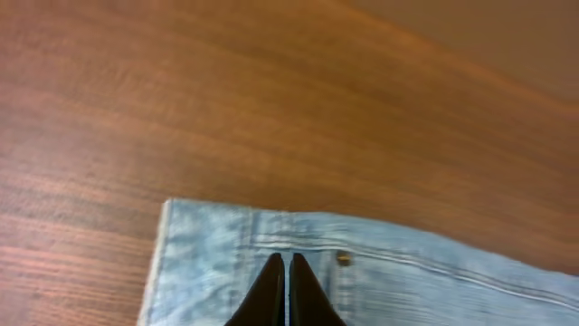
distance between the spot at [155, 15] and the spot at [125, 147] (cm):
10.5
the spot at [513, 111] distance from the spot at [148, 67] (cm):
33.1
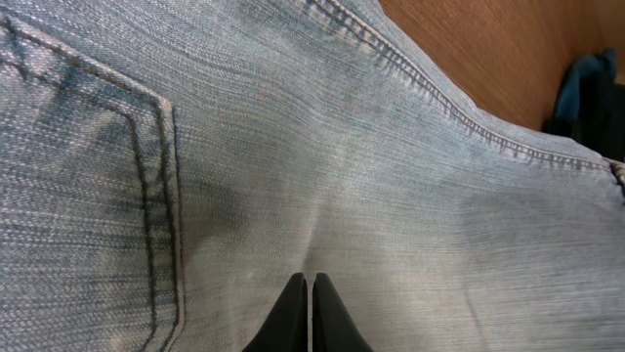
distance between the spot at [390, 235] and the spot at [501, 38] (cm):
20.7
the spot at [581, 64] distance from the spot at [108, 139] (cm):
54.0
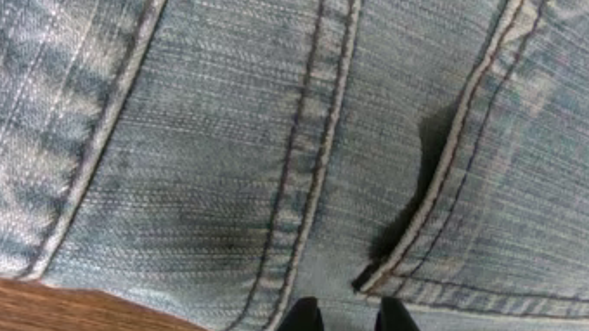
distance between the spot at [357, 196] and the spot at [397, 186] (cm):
1.0
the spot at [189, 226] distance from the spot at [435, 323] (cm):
7.7
